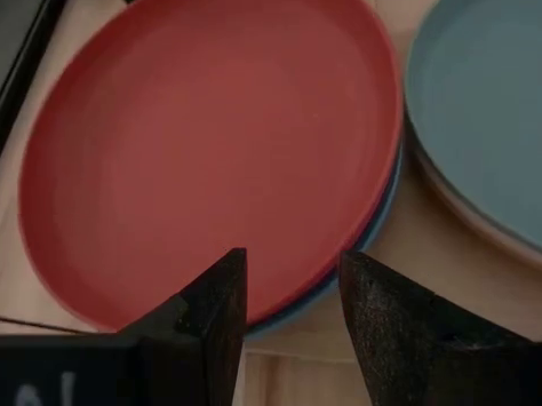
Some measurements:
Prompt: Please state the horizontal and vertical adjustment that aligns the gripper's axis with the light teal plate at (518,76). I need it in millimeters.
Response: 108 mm to the right; 53 mm up

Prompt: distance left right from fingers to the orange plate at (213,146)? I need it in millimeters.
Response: 39 mm to the left

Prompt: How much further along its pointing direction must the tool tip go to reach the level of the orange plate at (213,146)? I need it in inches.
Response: 4.0 in

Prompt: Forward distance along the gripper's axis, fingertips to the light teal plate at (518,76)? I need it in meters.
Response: 0.085 m

